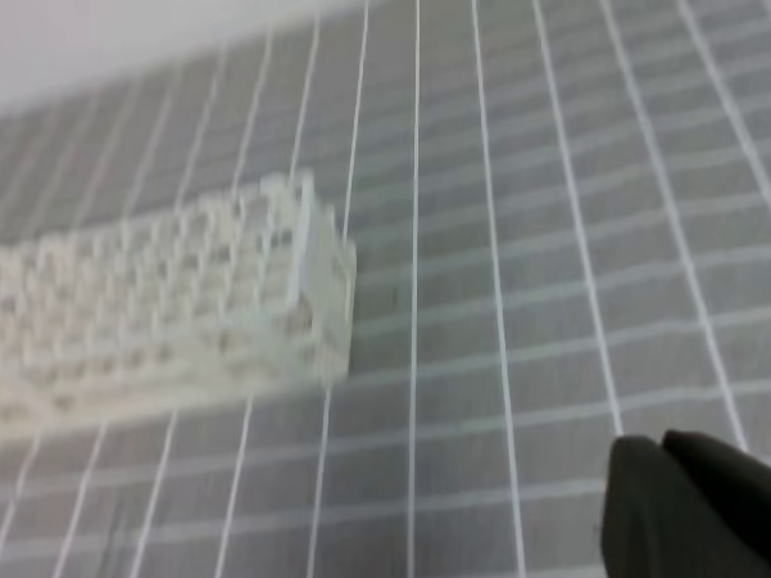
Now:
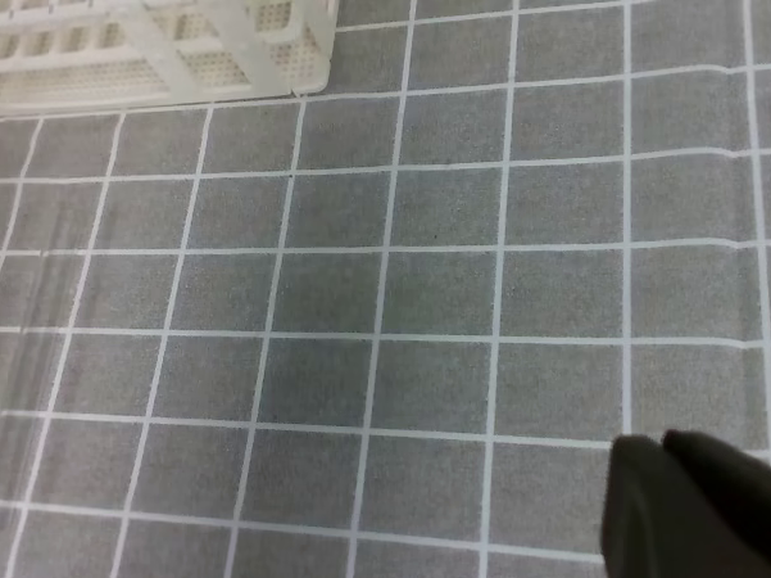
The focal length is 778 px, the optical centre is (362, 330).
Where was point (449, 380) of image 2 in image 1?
out of view
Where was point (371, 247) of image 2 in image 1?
[398, 507]
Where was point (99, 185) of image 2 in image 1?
[152, 480]
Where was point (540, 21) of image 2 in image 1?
[520, 310]
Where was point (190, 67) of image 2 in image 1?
[232, 371]
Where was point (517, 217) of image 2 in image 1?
[526, 467]
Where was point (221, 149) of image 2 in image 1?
[260, 433]
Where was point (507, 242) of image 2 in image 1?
[520, 489]
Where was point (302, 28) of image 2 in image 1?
[323, 333]
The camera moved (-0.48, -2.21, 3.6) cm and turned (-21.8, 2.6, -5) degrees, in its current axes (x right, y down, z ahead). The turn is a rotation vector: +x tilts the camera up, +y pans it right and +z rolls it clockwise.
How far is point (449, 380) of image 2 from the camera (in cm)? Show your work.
Match in image 1: out of view, so can't triangulate
Estimated depth ≈ 29.0 cm
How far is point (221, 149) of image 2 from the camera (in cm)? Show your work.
Match in image 1: (260, 433)
Lens distortion: small
Without the rotation = (260, 433) rotated by (21.8, -2.6, 5) degrees = (225, 121)
Shift in y = 121 − 149 = -28 px
Pixels from centre = 121 − 330 = -209 px
Depth = (focal length × move down − pixels from centre × move ahead) ÷ shift = (778 × (-2.21) − (-209) × 3.6) ÷ (-28) = (-1719.38 − (-752.4)) ÷ (-28) = -966.98 ÷ (-28) = 34.5 cm
